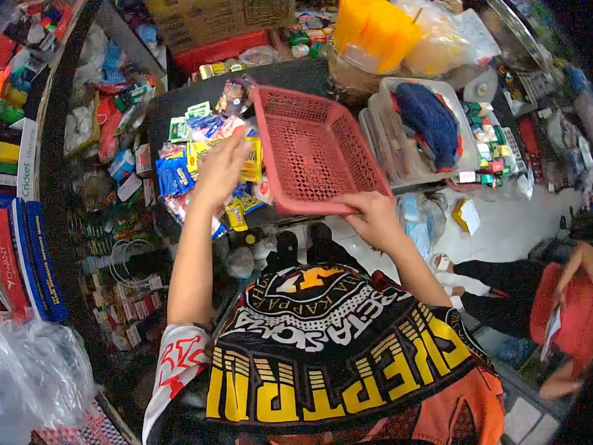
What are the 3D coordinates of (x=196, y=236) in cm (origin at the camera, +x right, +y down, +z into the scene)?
(-13.2, 1.8, 28.3)

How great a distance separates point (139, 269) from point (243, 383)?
2.066 feet

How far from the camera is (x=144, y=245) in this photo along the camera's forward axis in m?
0.59

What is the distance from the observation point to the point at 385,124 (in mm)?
370

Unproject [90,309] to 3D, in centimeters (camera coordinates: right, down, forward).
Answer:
(-63.8, 27.5, 45.2)

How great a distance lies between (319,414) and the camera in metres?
0.13

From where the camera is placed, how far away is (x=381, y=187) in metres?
0.38

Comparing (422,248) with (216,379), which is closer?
(216,379)

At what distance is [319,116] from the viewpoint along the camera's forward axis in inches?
18.90

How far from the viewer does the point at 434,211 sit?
1027 millimetres

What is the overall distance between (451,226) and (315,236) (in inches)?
38.68

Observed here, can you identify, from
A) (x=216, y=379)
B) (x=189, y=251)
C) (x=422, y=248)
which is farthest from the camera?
(x=422, y=248)

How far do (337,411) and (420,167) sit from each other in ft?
1.11

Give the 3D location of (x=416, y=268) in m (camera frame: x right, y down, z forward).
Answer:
(0.173, 0.065, 0.288)

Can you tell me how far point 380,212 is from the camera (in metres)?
0.29

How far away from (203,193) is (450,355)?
35.0 centimetres

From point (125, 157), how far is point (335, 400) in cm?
71.1

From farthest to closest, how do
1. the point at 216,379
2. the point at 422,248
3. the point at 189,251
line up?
the point at 422,248, the point at 189,251, the point at 216,379

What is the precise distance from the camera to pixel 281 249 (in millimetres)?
1175

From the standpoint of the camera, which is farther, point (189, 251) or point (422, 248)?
point (422, 248)

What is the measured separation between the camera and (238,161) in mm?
308

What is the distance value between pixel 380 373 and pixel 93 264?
806mm
